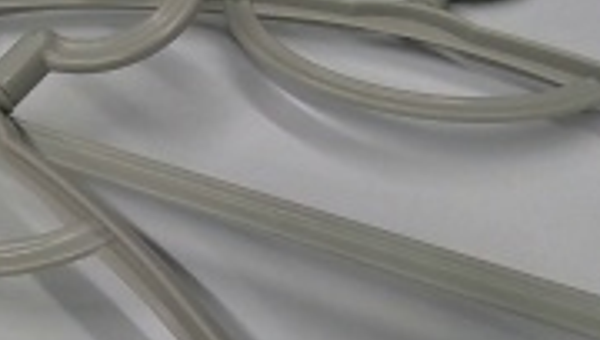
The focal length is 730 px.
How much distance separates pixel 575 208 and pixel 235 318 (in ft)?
0.318

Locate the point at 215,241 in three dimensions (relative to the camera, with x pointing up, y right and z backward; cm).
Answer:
(-2.0, -2.4, -20.0)

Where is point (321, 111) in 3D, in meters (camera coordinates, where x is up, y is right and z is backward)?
(0.018, 0.006, -0.232)

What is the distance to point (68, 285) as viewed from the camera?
7.46 inches

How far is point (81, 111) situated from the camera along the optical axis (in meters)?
0.233

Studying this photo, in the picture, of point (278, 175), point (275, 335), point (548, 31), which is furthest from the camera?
point (548, 31)

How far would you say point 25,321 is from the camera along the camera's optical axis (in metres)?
0.182

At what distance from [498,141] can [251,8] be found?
98mm

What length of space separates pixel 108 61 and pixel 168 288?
0.080m

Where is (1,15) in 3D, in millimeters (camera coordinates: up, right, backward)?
(60, -114, -266)

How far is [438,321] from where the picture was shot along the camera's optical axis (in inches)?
7.29

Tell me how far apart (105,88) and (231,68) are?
43 mm

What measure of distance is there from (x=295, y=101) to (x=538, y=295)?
0.092 m

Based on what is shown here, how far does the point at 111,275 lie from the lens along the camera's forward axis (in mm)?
192

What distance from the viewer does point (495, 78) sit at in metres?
0.242

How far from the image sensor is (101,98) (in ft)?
0.775

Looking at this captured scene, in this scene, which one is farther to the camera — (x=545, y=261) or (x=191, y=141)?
(x=191, y=141)

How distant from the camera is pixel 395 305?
188 mm

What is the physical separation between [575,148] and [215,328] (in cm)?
11.7

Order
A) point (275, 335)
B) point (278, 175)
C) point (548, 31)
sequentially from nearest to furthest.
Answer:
1. point (275, 335)
2. point (278, 175)
3. point (548, 31)

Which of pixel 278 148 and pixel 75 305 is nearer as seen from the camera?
pixel 75 305

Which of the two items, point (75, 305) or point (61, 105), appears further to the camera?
point (61, 105)

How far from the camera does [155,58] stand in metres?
0.249
